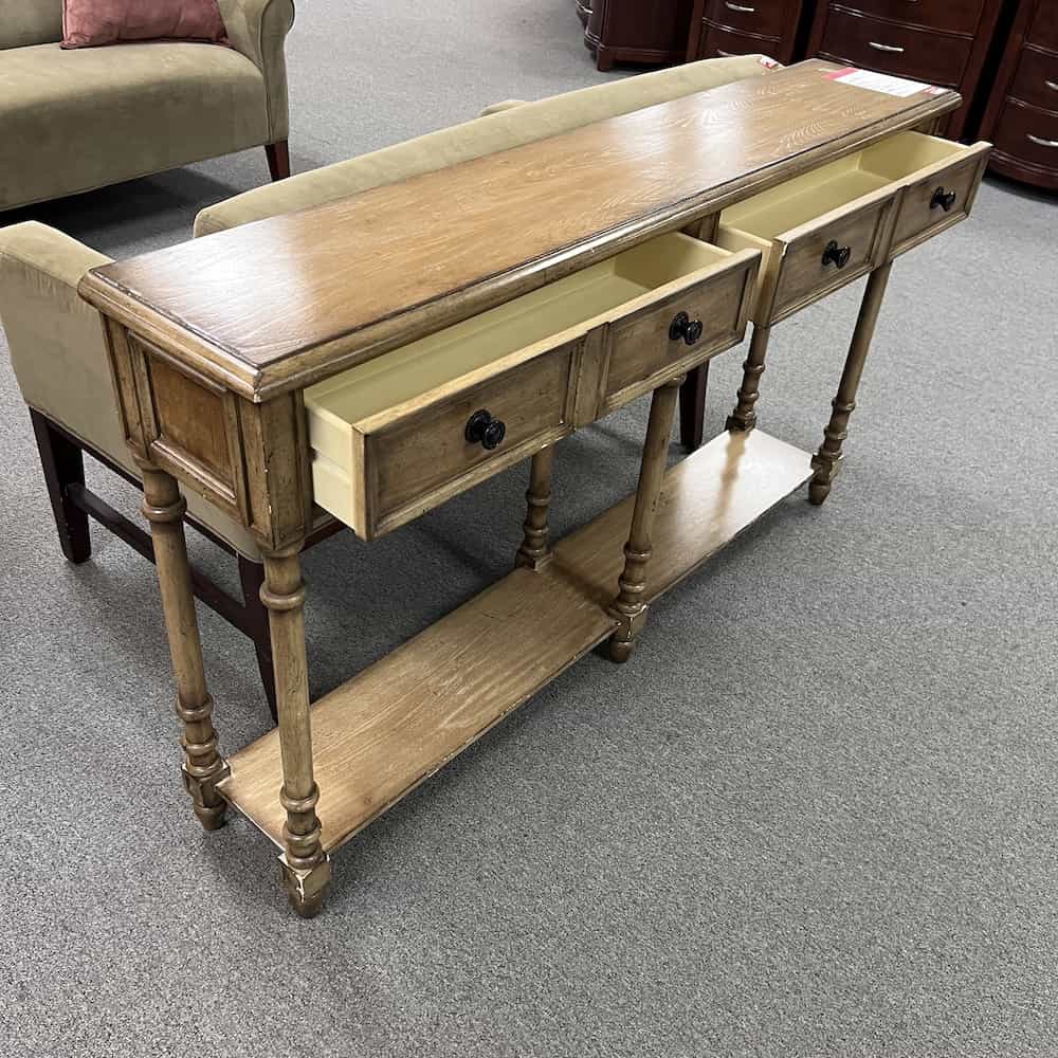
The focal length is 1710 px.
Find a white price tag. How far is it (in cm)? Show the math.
Pixel: (880, 83)
Endpoints: (825, 74), (942, 91)
Span in the image = sqrt((942 - 825)^2 + (91 - 74)^2) = 118 px
Actual span: about 22.5 cm
Distance from the camera = focal length * actual span / span in the image = 1710 * 22.5 / 118 = 326.1 cm
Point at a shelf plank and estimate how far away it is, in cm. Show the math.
Pixel: (507, 641)
Endpoints: (253, 819), (790, 447)
Span in the image = sqrt((790 - 253)^2 + (819 - 447)^2) = 653 px
Actual span: about 111.9 cm
Distance from the camera = focal length * actual span / span in the image = 1710 * 111.9 / 653 = 293.0 cm
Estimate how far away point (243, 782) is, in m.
2.646
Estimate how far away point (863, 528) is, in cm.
348.0
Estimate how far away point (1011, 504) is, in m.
3.591
